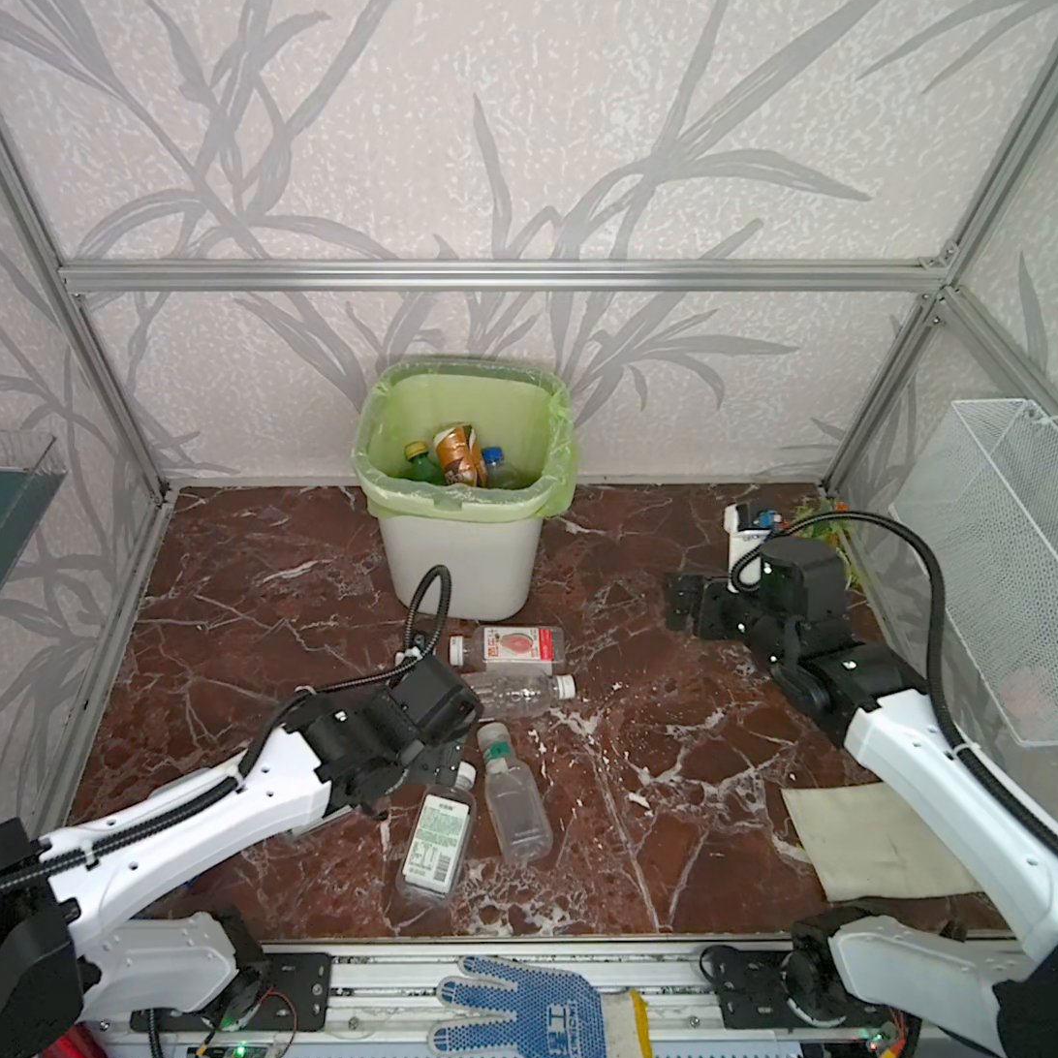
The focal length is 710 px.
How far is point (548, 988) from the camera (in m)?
0.751
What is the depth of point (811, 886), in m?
0.822
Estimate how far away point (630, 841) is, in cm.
85.6
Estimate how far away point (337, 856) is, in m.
0.844
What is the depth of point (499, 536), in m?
0.925
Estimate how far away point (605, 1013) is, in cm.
73.0
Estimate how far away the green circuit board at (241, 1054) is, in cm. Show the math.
Edges: (204, 1054), (278, 1054)
Physical span ≈ 7.6 cm
Apparent span = 278 − 204 = 74 px
Depth = focal length × physical span ÷ apparent span = 710 × 7.6 ÷ 74 = 72.9 cm
